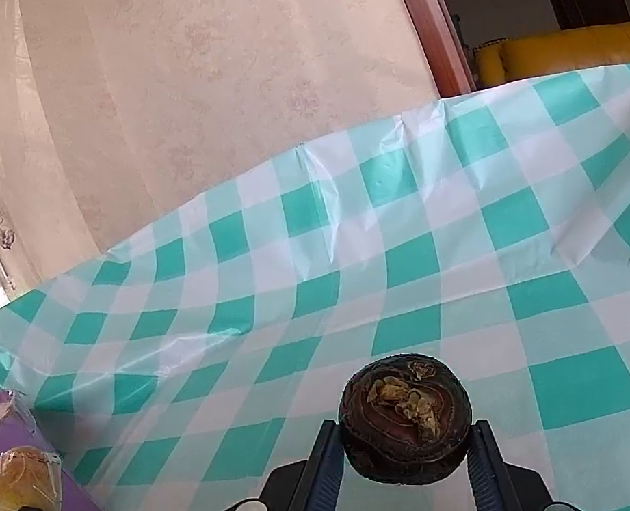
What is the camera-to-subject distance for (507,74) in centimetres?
124.2

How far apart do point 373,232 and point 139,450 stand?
13.47 inches

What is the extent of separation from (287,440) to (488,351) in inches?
5.91

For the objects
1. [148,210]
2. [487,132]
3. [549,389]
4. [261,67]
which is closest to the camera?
[549,389]

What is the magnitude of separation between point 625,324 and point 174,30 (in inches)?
43.06

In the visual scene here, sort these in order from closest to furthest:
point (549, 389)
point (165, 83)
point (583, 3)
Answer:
point (549, 389)
point (165, 83)
point (583, 3)

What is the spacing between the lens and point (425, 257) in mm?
423

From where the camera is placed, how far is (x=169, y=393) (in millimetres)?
438

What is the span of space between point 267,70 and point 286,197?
0.496 metres

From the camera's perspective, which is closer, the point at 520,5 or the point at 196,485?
the point at 196,485

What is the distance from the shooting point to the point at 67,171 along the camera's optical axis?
0.892m

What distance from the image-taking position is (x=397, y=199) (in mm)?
477

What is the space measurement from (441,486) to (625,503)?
0.297ft

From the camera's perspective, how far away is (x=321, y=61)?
83.1cm

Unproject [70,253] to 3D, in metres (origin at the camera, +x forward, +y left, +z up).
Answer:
(0.977, 0.647, 0.036)

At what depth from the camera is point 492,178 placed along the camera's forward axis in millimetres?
416

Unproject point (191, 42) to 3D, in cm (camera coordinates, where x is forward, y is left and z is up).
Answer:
(91.5, 32.2, 52.6)

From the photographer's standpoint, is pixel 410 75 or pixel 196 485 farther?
pixel 410 75

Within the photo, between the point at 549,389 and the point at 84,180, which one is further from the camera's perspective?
the point at 84,180

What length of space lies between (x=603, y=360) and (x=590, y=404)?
0.127 feet

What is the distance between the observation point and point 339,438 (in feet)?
0.367

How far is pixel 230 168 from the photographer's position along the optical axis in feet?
3.304

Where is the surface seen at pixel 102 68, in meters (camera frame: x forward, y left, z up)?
(1.028, 0.635, 0.556)
